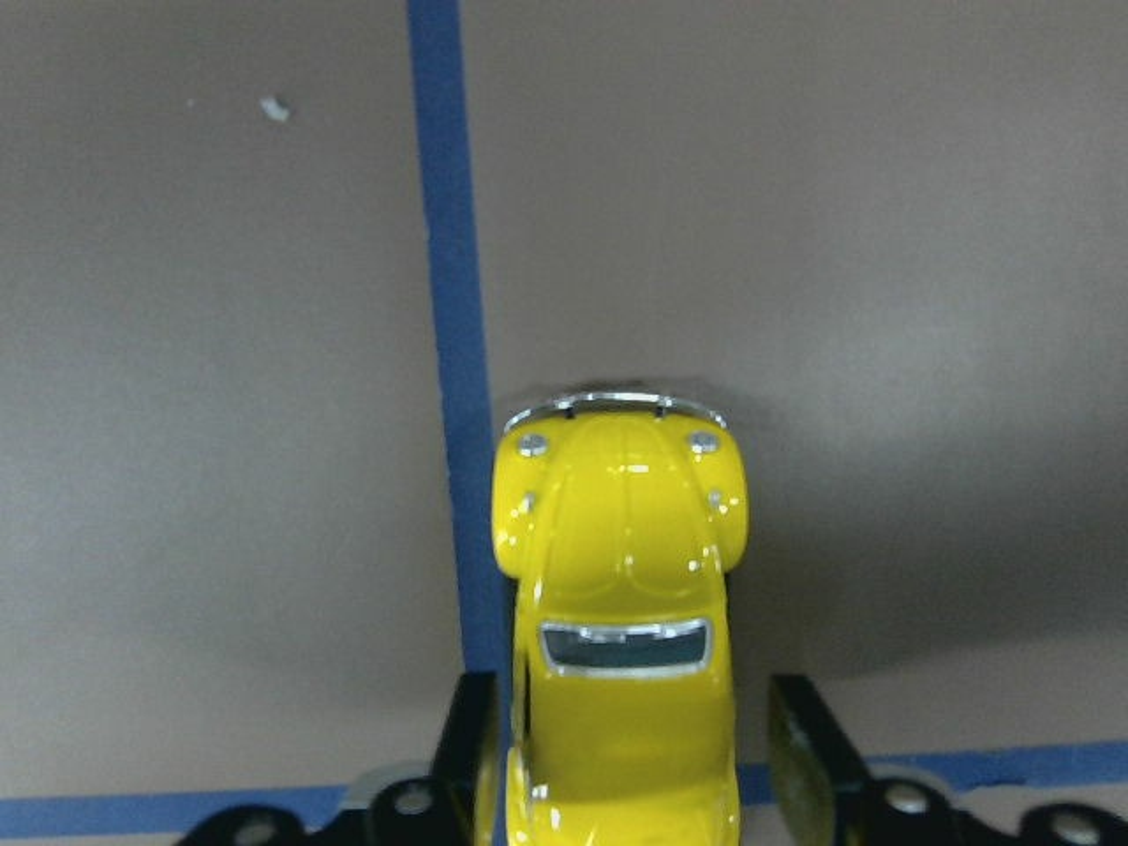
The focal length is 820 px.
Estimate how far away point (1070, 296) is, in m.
0.170
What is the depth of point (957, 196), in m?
0.167
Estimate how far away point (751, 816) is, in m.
0.187
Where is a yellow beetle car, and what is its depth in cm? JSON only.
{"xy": [621, 492], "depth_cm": 14.4}
